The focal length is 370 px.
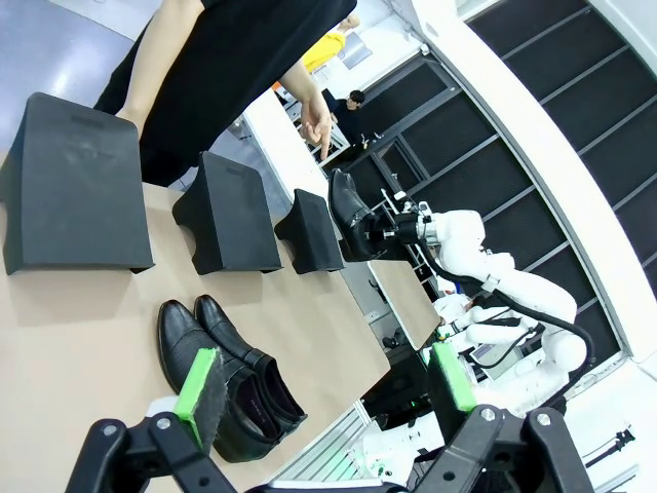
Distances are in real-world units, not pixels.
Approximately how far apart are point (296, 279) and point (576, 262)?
401.9 centimetres

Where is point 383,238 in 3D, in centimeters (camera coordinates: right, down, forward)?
(15.5, -3.7, 102.3)

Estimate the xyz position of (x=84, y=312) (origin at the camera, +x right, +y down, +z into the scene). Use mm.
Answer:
(-327, 81, 423)

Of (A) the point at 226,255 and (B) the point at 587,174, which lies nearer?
(A) the point at 226,255

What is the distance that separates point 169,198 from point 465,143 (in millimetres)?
4428

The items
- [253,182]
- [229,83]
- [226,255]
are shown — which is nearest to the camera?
[226,255]

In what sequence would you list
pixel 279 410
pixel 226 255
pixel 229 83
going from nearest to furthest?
1. pixel 279 410
2. pixel 226 255
3. pixel 229 83

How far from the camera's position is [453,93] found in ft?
14.435

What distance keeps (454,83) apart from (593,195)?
2281mm

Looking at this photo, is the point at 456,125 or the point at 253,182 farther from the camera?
the point at 456,125

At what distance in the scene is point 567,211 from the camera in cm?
351.6

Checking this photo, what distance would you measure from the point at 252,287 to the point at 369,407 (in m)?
1.657

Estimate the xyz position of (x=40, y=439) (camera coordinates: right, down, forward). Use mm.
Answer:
(-309, 201, 277)

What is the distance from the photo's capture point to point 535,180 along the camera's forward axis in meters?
3.922

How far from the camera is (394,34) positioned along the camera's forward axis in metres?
4.377

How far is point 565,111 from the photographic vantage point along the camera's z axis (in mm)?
3452

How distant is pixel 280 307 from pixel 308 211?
0.332m

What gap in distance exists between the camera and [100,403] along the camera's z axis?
0.372m

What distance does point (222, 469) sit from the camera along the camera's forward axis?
46.5 cm

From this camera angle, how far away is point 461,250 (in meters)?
0.898

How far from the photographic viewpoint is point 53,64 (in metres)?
1.439

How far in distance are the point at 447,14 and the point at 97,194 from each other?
489.4cm
